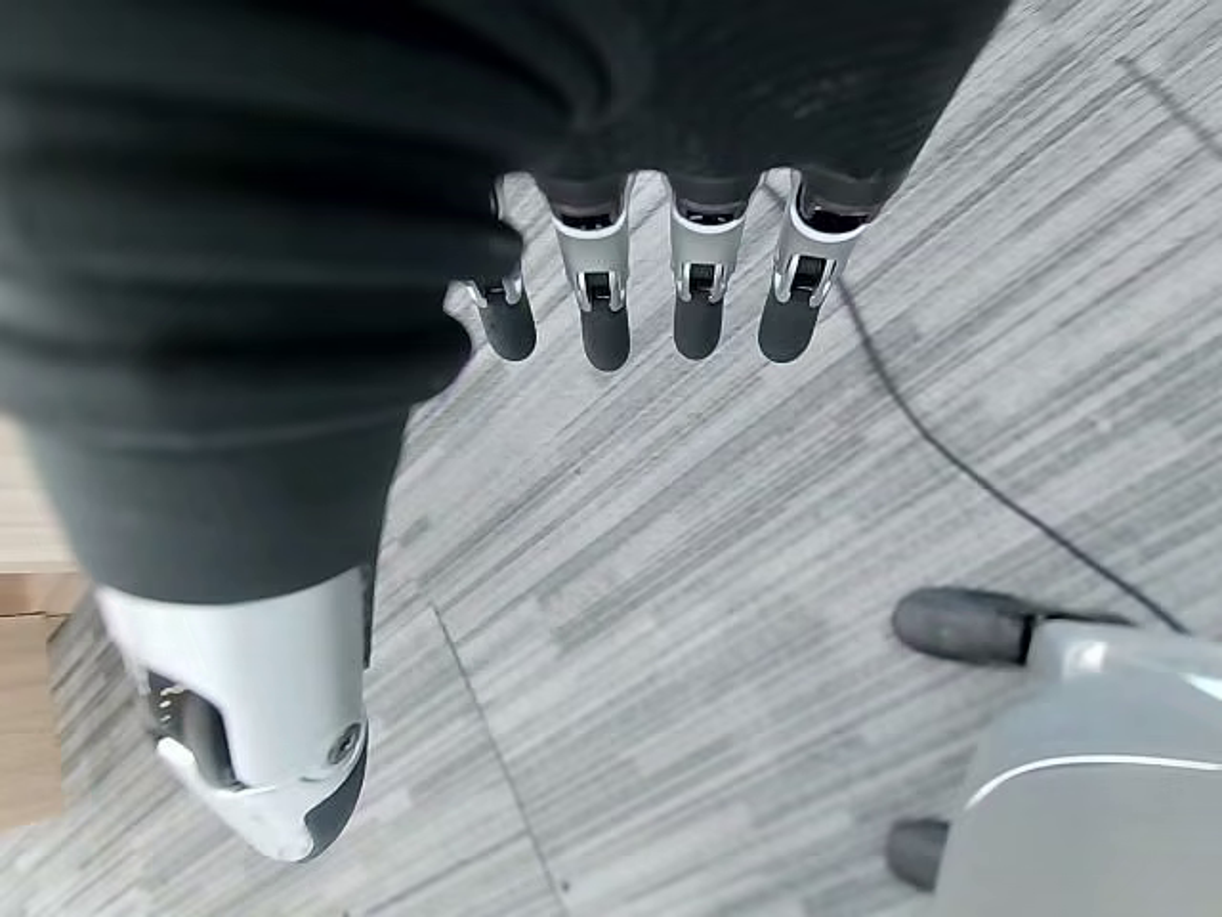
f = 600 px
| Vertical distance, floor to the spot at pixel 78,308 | 0.640m |
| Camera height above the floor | 0.665m |
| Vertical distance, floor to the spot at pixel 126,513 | 0.629m |
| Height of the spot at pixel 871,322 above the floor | 0.000m |
